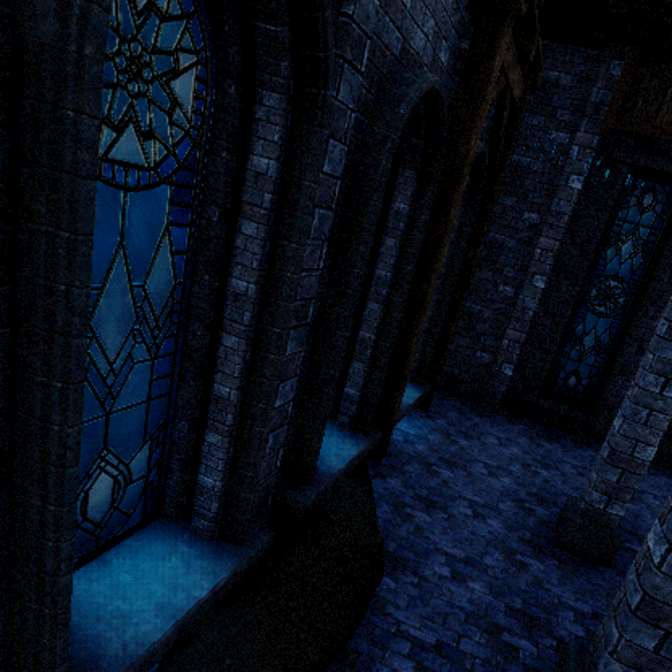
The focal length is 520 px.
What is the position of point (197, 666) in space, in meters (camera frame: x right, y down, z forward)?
(-1.00, 2.42, 3.59)

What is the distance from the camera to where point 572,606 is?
5.20 meters

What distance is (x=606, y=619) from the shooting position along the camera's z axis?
3.65 meters

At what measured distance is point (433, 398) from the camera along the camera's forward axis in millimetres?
11097

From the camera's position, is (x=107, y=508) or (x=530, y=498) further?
(x=530, y=498)

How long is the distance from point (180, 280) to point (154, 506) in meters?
1.84

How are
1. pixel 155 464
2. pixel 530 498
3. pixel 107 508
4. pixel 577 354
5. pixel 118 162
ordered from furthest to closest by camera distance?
pixel 577 354 > pixel 530 498 > pixel 155 464 > pixel 107 508 > pixel 118 162

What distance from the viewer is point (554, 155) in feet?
33.5

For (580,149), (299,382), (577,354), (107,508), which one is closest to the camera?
(107,508)

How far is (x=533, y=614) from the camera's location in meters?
4.96

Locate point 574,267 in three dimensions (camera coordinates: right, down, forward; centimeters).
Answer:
(492, -136, 1046)

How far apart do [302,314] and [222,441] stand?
1.25 m

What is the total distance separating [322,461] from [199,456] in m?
2.04

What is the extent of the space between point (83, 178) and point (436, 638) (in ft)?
14.8

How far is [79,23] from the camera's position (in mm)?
1904

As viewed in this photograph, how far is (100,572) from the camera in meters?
3.59

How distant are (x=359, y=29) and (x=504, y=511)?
5.96 m

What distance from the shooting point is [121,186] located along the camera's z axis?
3065mm

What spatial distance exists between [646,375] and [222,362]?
191 inches

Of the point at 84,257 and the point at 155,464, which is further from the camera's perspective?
the point at 155,464

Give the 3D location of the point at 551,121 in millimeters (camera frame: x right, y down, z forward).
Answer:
(4176, -4015, 10184)

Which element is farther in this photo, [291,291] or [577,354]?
[577,354]

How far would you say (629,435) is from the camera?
5837 mm
